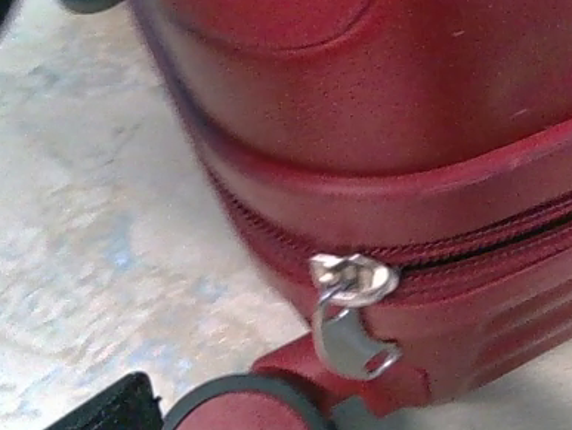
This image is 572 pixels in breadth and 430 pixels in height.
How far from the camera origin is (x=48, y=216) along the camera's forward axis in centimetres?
30.0

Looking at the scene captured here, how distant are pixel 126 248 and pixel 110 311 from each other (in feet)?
0.101

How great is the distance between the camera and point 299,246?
0.105m

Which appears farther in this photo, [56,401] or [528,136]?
[56,401]

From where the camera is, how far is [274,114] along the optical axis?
82 mm

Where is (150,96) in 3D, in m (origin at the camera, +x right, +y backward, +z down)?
(-0.074, -0.332, -0.066)

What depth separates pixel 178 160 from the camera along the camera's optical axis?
11.86 inches

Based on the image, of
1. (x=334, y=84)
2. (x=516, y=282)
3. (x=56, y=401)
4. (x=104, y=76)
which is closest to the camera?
(x=334, y=84)

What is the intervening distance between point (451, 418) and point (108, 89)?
0.847 feet

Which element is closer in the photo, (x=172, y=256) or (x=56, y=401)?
(x=56, y=401)

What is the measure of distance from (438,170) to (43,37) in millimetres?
363

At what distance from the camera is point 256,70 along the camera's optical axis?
76 millimetres

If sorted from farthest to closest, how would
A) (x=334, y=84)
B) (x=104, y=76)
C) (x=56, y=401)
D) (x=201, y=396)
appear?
(x=104, y=76), (x=56, y=401), (x=201, y=396), (x=334, y=84)

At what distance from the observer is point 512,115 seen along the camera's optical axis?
3.30 inches

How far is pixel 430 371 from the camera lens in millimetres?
149

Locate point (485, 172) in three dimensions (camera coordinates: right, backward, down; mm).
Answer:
(31, -88, -7)

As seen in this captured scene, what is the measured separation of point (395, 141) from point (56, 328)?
0.221 m

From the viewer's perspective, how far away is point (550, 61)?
0.078 metres

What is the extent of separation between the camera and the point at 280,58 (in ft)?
0.238

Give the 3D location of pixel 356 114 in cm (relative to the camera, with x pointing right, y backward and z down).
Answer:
(1.0, -7.9, -1.4)

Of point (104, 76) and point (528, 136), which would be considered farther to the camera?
point (104, 76)

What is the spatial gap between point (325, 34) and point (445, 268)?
0.174 ft

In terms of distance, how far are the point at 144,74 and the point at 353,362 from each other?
0.264m
